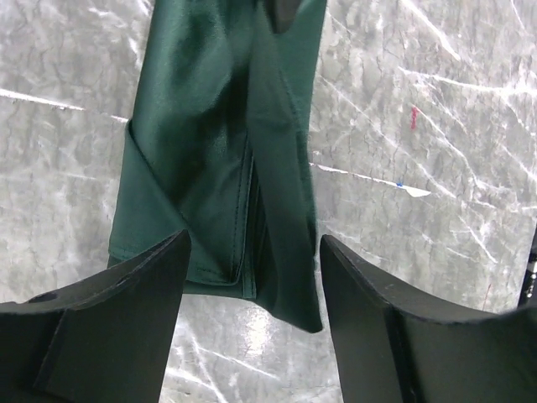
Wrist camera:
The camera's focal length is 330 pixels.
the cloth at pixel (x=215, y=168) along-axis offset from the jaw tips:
5 centimetres
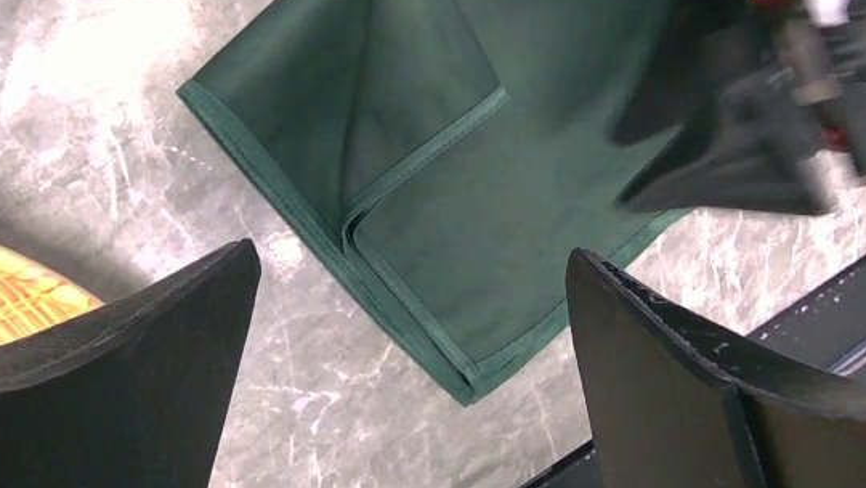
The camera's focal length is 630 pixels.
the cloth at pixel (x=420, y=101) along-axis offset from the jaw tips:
15 centimetres
